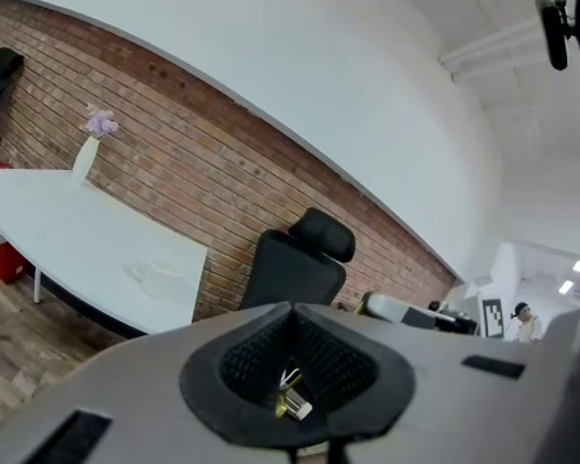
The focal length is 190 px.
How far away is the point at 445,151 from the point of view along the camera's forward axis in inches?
45.30

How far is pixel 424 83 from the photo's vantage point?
952 mm

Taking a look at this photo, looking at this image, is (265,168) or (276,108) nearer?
(276,108)

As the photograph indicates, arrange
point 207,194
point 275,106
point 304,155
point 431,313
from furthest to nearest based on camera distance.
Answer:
point 304,155
point 207,194
point 275,106
point 431,313

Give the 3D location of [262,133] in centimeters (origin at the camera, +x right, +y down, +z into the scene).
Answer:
(-13.9, -48.7, 87.4)

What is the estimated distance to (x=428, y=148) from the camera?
3.556 ft

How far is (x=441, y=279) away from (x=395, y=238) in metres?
1.039

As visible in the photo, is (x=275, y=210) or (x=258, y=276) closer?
(x=258, y=276)

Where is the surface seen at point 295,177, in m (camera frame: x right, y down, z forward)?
(0.030, -0.290, 0.986)

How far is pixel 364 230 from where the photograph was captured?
4.005 ft

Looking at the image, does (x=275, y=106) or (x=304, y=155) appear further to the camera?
(x=304, y=155)

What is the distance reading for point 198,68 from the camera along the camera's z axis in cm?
58.5

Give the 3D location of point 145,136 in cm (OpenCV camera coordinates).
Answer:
(-68.4, -42.9, 70.7)

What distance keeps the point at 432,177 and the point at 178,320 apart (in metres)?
1.602

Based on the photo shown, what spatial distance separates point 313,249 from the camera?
1013 mm

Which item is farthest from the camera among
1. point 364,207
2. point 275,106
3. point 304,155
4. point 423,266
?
point 423,266

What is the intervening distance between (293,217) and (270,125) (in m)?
0.499

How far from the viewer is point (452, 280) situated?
1.865 metres

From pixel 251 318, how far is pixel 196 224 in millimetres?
914

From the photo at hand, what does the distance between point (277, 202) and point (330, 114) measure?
0.519 m

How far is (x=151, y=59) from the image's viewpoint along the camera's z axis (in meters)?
0.597

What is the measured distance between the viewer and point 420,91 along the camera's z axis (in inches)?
37.64

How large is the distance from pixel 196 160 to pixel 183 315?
68.0 centimetres
